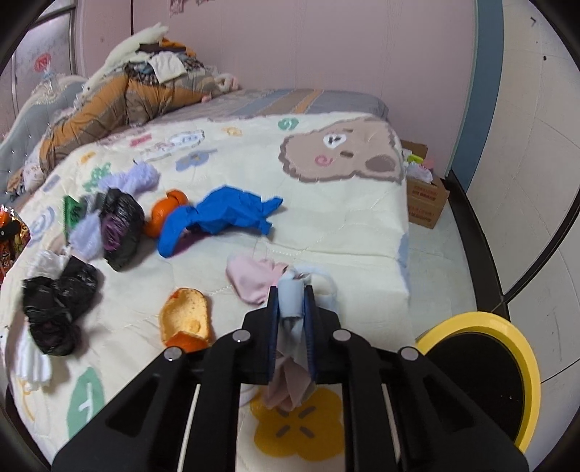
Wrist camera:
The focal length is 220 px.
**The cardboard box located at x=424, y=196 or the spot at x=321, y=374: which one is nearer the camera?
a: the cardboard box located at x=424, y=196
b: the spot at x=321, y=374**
b

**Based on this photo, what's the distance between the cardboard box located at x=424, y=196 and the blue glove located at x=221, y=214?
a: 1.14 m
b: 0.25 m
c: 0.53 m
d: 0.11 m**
a

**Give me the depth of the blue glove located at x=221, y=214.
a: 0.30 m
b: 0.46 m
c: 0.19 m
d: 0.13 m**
c

